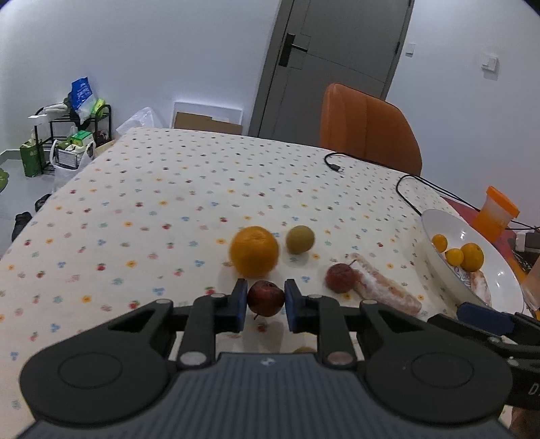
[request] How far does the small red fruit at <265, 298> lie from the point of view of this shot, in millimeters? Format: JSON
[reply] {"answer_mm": 127}
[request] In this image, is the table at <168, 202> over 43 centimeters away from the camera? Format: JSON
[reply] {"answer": false}
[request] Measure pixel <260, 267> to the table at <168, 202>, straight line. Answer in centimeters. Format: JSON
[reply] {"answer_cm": 12.9}
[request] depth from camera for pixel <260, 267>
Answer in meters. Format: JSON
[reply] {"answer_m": 0.183}
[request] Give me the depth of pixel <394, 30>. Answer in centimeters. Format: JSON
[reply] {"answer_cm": 118.5}
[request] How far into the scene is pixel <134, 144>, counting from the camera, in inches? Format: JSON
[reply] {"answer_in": 13.5}
